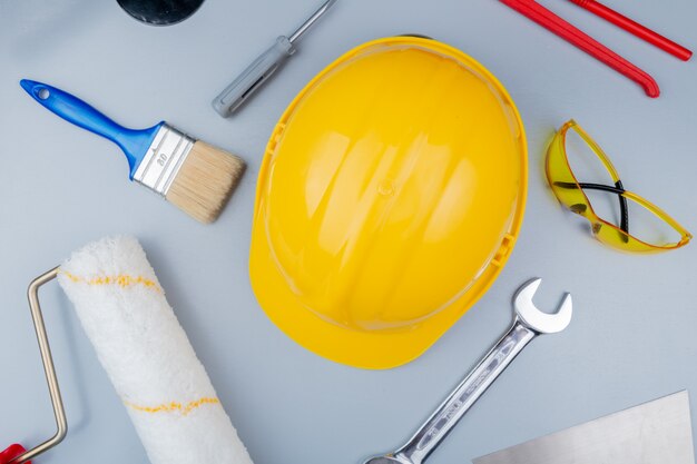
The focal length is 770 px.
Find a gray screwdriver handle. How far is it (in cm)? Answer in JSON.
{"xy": [253, 77], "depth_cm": 75.1}
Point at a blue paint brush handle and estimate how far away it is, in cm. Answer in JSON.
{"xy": [92, 120], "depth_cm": 74.9}
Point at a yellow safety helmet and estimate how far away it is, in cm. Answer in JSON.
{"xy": [388, 201], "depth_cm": 60.8}
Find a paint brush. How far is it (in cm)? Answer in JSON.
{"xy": [156, 155], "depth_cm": 75.0}
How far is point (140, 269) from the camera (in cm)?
72.7
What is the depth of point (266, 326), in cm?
76.8
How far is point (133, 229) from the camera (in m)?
0.769
